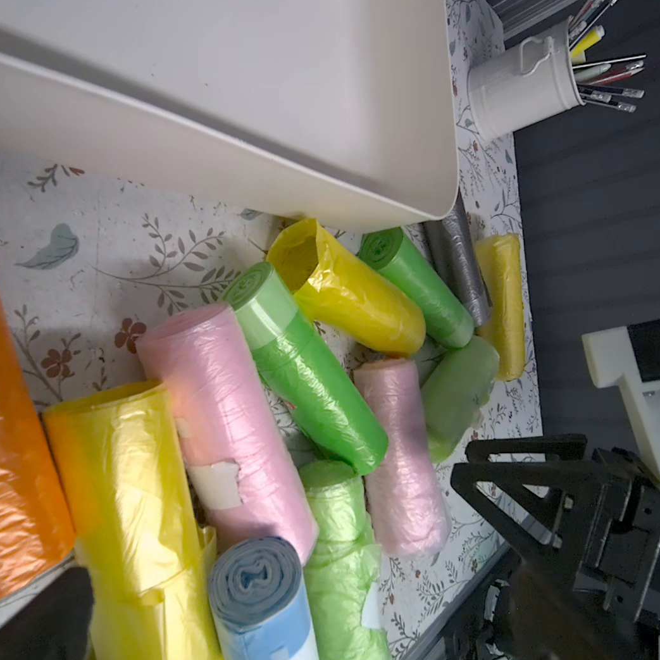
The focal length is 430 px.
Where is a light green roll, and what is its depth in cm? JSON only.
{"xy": [343, 566], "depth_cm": 24.4}
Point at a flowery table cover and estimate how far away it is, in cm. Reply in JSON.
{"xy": [107, 252], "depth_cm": 20.7}
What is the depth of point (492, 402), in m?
0.542
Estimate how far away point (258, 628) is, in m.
0.171
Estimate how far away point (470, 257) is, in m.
0.428
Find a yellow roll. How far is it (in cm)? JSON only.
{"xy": [347, 297], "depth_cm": 26.8}
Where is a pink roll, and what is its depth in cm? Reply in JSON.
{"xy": [407, 505], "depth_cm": 30.5}
